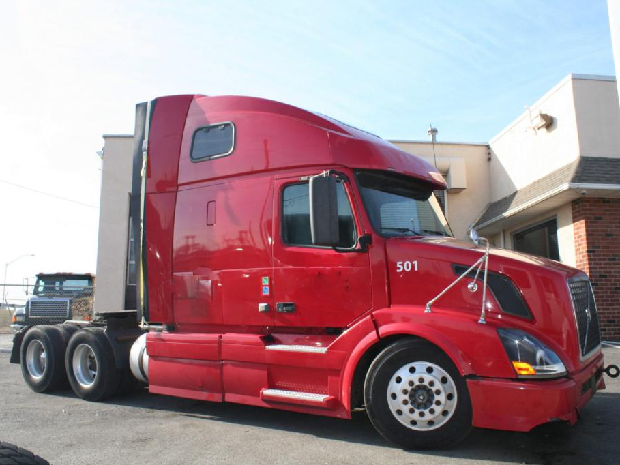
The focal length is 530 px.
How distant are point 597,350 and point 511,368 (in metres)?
1.31

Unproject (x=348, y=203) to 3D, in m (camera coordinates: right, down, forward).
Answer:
(0.37, -0.28, 5.08)

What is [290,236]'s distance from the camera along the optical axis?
5364 mm

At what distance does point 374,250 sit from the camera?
4886mm

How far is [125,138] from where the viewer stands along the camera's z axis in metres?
16.8

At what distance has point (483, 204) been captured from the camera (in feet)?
50.2

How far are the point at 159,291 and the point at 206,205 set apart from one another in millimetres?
1221

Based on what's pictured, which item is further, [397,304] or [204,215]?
[204,215]

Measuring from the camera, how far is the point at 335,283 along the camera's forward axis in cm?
501

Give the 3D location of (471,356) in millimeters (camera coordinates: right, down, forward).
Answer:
(1285, 984, 4234)

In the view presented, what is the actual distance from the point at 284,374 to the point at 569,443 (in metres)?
2.58

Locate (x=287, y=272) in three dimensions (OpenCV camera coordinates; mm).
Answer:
(-226, 398, 5281)

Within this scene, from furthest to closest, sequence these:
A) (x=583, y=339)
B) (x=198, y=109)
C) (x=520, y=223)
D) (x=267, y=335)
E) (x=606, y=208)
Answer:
(x=520, y=223), (x=606, y=208), (x=198, y=109), (x=267, y=335), (x=583, y=339)

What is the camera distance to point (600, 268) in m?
10.6

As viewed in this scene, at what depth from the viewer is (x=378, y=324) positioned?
4.70 meters

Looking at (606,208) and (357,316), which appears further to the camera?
(606,208)

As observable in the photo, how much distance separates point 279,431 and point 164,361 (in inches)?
66.1

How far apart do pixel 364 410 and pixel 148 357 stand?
2655 millimetres

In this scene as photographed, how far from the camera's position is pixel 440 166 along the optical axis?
1482 centimetres

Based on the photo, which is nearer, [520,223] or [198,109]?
[198,109]

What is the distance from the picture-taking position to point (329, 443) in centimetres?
483

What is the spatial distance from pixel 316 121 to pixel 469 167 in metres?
10.9

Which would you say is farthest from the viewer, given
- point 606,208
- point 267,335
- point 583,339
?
point 606,208
